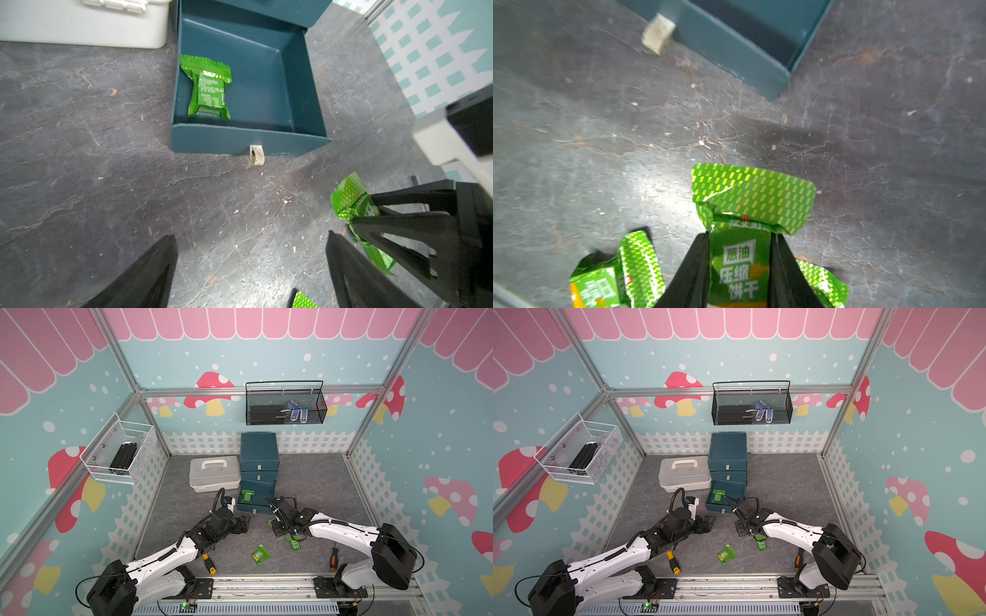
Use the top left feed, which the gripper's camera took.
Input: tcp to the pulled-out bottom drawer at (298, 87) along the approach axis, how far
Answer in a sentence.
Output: Measured along the approach axis, the fingertips are short of the pulled-out bottom drawer at (298, 87) by 23.3 cm.
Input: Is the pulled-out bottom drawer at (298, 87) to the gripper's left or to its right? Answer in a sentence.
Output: To reach the pulled-out bottom drawer at (298, 87), the hand has to go right.
